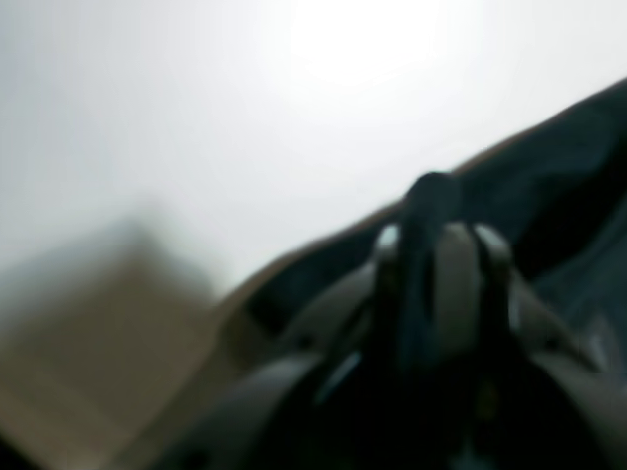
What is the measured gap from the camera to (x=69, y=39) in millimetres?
132

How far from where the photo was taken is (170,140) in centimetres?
14.1

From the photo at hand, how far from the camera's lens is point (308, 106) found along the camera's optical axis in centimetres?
15.3

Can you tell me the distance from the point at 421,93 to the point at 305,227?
2.14 inches

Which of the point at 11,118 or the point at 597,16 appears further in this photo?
the point at 597,16

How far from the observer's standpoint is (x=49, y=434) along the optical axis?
13.8cm

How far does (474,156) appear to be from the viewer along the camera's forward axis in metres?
0.17

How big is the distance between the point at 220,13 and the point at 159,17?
14 millimetres

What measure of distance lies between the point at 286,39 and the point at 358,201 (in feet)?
0.15

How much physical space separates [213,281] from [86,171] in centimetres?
3.7

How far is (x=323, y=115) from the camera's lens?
0.15 meters

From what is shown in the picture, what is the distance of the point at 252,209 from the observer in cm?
15.1

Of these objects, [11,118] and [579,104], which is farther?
[579,104]

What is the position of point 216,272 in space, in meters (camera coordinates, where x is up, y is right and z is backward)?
(-0.010, -0.024, -0.148)

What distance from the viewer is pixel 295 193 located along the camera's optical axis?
0.15 m

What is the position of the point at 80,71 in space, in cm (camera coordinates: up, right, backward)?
(3.4, -4.8, -13.3)

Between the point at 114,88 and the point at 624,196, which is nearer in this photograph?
the point at 114,88

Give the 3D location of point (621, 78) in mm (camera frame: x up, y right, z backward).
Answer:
(60, 115, -192)

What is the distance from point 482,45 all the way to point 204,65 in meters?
0.09

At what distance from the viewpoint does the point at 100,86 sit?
13.5 cm

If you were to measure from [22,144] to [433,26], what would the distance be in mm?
110
